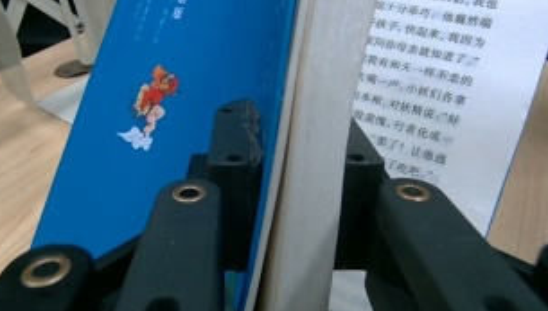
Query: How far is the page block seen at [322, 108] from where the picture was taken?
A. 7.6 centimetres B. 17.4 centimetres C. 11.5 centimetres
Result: A
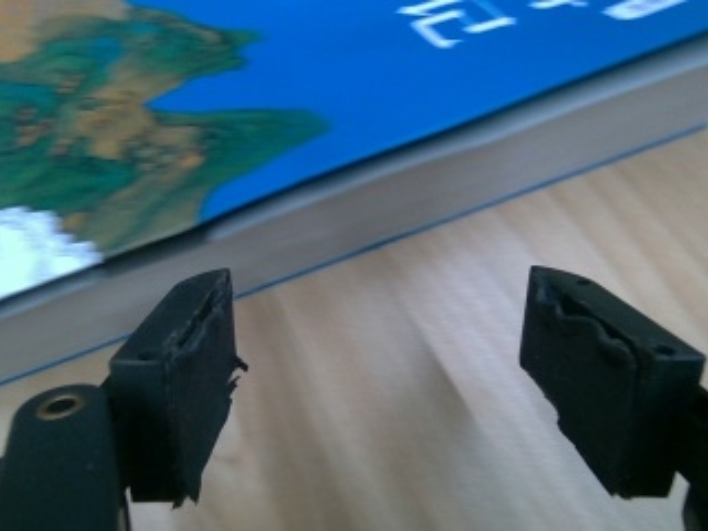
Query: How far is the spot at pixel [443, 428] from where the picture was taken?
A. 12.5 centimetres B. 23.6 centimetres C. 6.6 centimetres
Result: A
